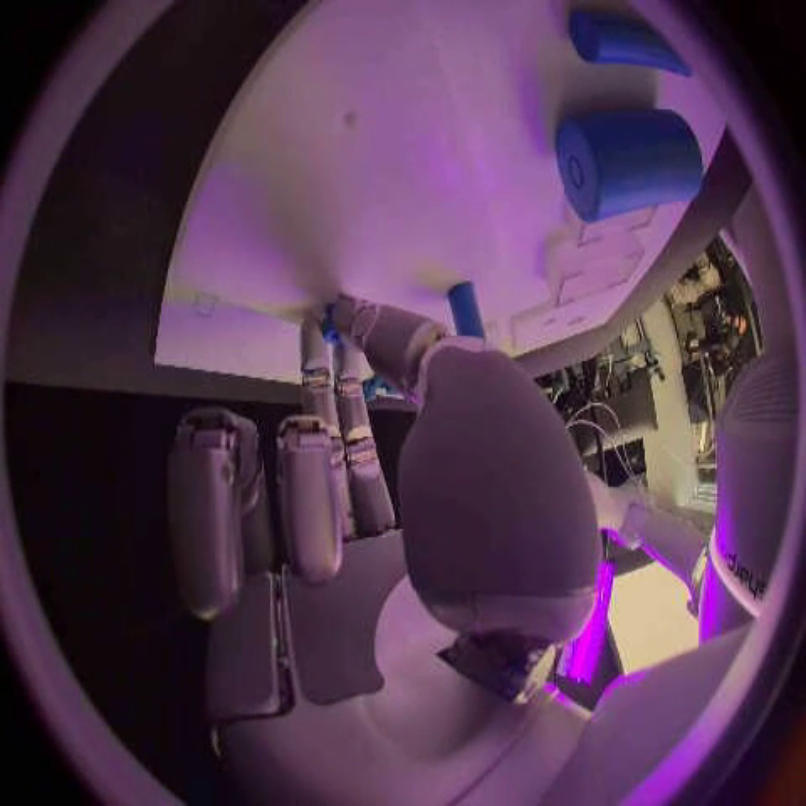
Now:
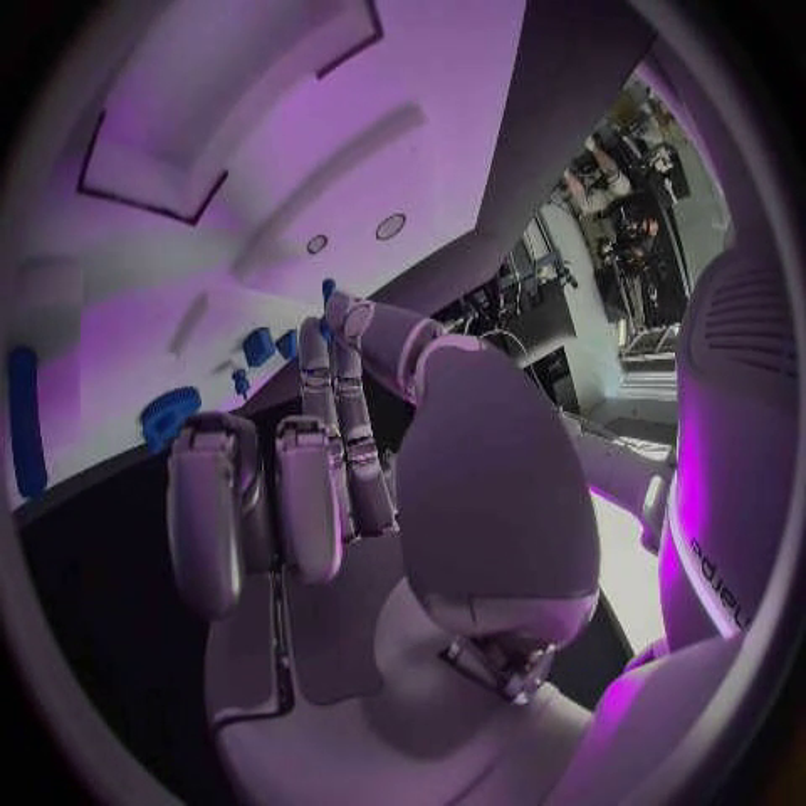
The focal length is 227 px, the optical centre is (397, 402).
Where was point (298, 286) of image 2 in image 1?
[523, 334]
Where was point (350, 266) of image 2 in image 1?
[544, 332]
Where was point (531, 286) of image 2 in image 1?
[621, 370]
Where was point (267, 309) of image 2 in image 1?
[501, 340]
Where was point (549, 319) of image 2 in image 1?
[634, 408]
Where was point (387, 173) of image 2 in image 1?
[588, 299]
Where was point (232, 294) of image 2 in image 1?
[502, 325]
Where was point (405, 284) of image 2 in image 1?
[548, 349]
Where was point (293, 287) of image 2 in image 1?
[520, 334]
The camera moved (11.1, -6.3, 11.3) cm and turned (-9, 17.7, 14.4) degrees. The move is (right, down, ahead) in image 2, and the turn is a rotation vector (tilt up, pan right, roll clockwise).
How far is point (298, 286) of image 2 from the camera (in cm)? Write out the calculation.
Same point in image 1: (523, 334)
Lens distortion: too large to triangulate
Depth ≈ 13.6 cm
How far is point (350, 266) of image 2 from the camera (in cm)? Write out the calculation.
Same point in image 1: (544, 332)
Lens distortion: too large to triangulate
Depth ≈ 15.5 cm
